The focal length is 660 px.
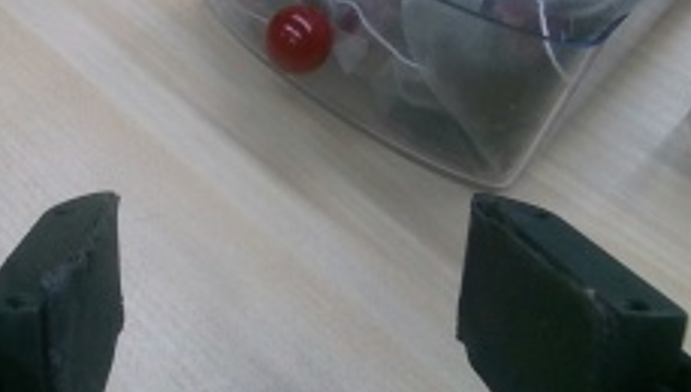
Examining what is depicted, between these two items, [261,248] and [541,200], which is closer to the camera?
[261,248]

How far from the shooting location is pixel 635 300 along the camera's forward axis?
0.249ft

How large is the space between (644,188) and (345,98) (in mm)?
89

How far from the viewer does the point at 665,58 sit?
0.242 meters

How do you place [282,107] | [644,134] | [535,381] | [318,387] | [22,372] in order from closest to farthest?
[22,372] < [535,381] < [318,387] < [282,107] < [644,134]

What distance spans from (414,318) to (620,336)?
3.53 inches

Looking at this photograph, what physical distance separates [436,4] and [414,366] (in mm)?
80

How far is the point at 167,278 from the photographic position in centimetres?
15.3

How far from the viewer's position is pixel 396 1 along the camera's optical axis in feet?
0.487

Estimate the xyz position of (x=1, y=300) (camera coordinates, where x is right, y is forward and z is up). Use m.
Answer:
(-0.036, 0.065, -0.011)

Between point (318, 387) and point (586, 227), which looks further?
point (586, 227)

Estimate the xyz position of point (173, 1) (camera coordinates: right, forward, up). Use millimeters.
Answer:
(-57, 212, 65)

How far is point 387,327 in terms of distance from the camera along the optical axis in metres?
0.158

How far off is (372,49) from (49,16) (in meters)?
0.108

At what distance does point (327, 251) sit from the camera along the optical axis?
6.58 inches

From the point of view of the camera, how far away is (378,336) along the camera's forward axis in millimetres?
156

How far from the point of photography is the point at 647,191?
0.665ft

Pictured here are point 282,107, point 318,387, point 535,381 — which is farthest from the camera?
point 282,107

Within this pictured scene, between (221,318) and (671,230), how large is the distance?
0.126 metres

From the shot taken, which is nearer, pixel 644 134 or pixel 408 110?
pixel 408 110

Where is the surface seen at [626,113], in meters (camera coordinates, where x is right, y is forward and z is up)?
(0.086, 0.221, 0.026)

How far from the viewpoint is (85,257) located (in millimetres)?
77

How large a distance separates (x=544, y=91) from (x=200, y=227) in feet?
0.280
